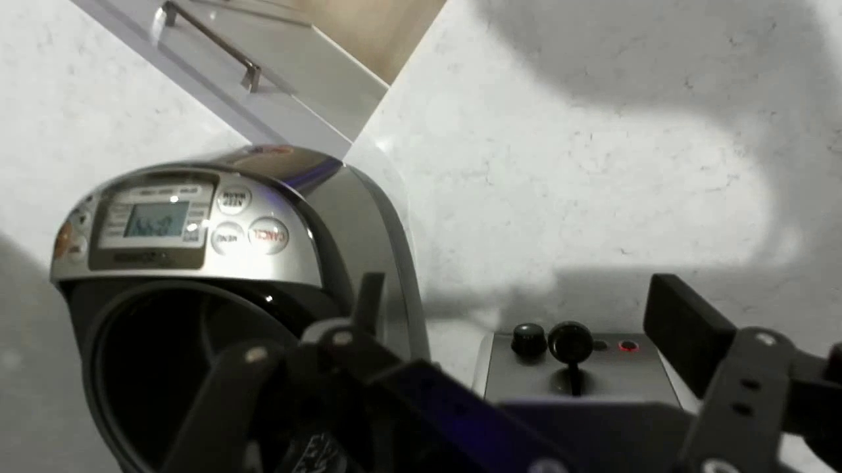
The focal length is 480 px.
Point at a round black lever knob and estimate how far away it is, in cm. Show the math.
Pixel: (527, 334)
Opposite edges: (529, 323), (529, 358)
Span in pixels = 358 − 323 = 35 px
True span ≈ 2.8 cm
Distance = focal length × true span / span in pixels = 480 × 2.8 / 35 = 38.4 cm
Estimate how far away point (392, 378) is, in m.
0.09
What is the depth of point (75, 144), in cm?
48.5
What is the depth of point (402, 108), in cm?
41.0
